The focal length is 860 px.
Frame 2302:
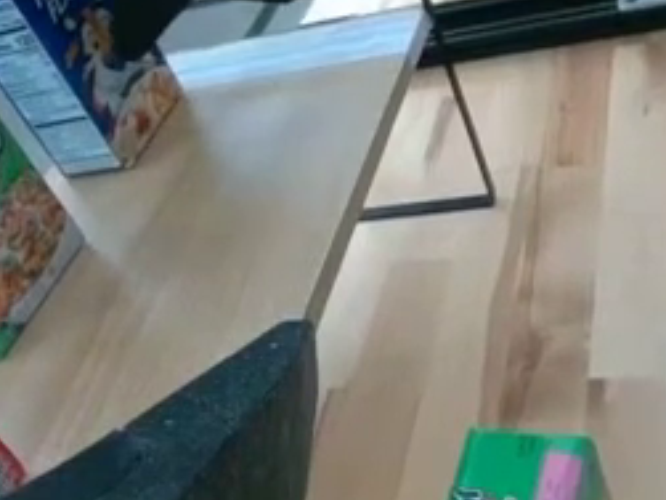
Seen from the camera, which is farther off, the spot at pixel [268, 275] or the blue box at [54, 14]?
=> blue box at [54, 14]
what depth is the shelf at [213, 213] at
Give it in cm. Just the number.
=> 38.5
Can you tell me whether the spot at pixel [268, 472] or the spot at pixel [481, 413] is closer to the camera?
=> spot at pixel [268, 472]
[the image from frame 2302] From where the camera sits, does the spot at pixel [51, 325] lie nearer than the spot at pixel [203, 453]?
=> No.
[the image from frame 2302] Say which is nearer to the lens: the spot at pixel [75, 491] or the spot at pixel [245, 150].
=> spot at pixel [75, 491]
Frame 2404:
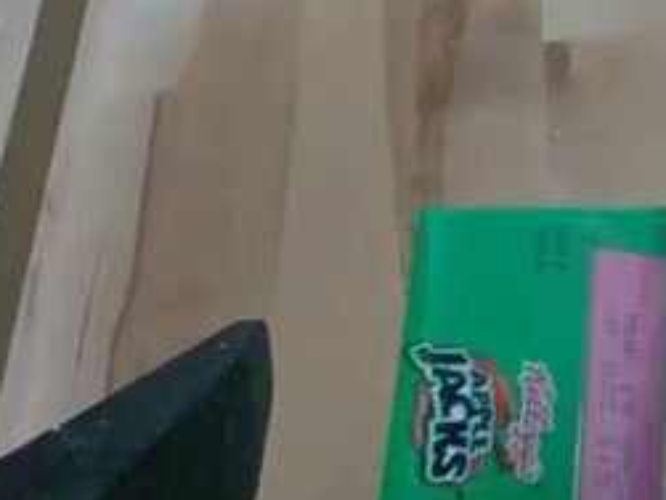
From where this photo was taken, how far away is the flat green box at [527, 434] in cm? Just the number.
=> 11.8
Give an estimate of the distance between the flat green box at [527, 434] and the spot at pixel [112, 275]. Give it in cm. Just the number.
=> 21.2
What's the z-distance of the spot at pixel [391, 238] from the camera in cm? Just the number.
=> 27.3
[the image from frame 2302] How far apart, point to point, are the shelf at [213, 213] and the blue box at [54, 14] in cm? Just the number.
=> 12.1
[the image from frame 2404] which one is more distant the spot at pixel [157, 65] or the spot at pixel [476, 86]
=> spot at pixel [157, 65]
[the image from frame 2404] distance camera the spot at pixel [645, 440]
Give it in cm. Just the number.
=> 11.5
